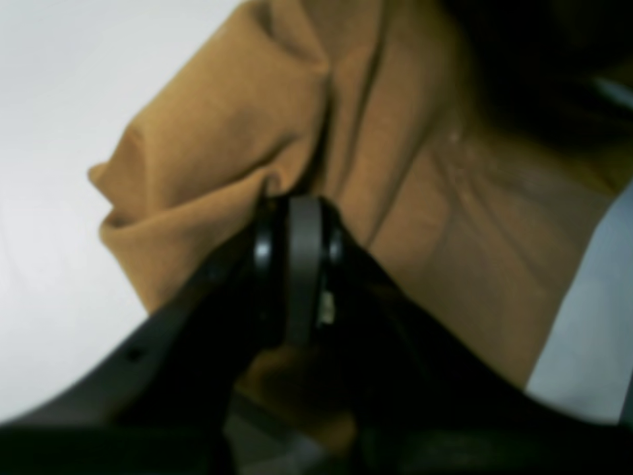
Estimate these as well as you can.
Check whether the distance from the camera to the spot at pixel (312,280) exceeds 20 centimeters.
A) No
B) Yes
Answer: A)
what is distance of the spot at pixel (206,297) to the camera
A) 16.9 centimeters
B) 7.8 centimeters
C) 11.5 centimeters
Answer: B)
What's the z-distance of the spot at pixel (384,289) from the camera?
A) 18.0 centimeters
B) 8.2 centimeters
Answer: B)
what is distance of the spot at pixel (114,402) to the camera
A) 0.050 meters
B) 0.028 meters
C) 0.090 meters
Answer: A)
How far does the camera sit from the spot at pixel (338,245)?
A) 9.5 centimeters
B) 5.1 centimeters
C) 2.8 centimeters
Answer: A)
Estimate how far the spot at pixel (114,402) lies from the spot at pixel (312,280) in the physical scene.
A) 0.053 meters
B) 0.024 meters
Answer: A)
